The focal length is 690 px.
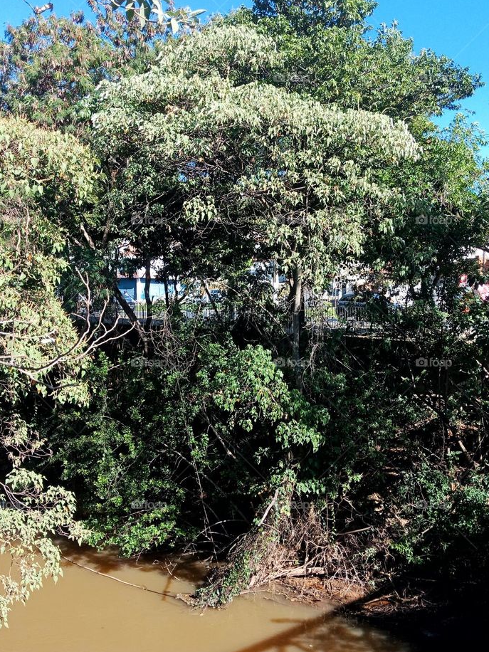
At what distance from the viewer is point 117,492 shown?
26.2 ft

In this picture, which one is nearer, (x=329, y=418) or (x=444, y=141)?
(x=329, y=418)

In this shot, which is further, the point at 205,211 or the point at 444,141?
the point at 444,141

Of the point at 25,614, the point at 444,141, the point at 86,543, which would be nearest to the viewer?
the point at 25,614

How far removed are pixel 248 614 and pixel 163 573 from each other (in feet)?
4.48

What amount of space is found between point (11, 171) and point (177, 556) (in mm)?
4729

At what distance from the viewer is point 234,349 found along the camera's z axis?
7379 mm

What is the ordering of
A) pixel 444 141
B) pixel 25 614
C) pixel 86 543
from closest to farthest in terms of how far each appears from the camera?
1. pixel 25 614
2. pixel 86 543
3. pixel 444 141

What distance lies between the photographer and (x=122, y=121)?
7.65 metres

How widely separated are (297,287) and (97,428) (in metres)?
2.93

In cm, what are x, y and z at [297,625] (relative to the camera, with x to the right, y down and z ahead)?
(53, 298, 690)

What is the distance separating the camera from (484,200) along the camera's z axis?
7255 mm

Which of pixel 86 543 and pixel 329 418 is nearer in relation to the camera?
pixel 329 418

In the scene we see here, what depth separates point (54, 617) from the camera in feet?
23.5

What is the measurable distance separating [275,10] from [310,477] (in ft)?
35.1

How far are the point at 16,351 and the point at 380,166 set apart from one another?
462 centimetres

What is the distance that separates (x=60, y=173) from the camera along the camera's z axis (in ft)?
22.5

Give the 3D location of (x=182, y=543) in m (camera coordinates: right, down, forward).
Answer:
(-0.73, 2.59, 8.31)

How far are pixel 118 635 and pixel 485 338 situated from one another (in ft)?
15.6

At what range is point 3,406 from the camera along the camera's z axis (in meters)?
8.34

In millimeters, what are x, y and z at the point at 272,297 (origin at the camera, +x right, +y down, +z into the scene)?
(330, -341, 8179)

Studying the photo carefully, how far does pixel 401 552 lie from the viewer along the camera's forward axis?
23.3 feet

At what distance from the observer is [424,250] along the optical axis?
7406 millimetres
